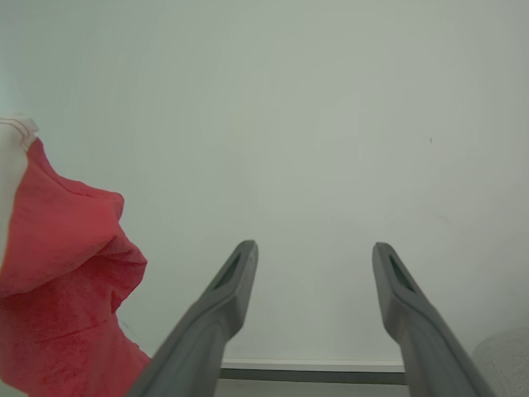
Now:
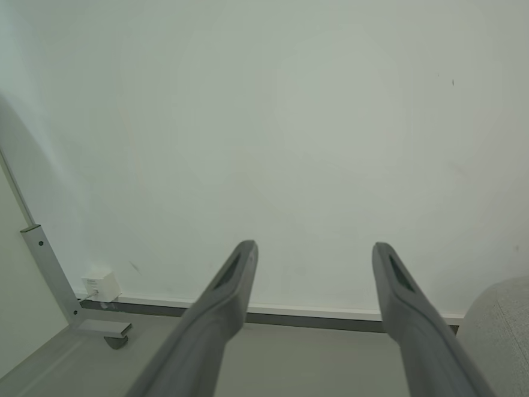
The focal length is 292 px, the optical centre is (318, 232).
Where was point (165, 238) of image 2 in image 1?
[158, 296]
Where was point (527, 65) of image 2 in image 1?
[497, 122]
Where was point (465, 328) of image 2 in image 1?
hidden
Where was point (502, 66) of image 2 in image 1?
[474, 123]
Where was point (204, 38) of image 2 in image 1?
[195, 108]
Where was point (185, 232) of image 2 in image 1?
[178, 289]
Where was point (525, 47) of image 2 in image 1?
[493, 105]
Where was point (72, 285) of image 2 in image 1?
hidden
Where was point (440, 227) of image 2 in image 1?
[431, 274]
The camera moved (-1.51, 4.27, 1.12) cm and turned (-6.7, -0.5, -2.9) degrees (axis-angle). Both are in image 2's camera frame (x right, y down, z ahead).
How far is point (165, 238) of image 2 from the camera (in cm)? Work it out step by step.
Match in image 1: (158, 296)
Lens distortion: small
Corrected for the turn = (158, 296) rotated by (6.7, 0.5, 2.9) degrees = (162, 253)
Disparity in y = 253 - 238 = 15 px
Pixels from centre = 253 - 232 = 21 px
Depth = (focal length × move down - pixels from centre × move ahead) / disparity = (292 × 4.27 - 21 × 1.12) / 15 = (1246.84 - 23.52) / 15 = 1223.32 / 15 = 81.6 cm
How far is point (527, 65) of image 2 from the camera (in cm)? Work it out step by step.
Match in image 1: (497, 122)
Lens distortion: too large to triangulate
Depth ≈ 48.3 cm
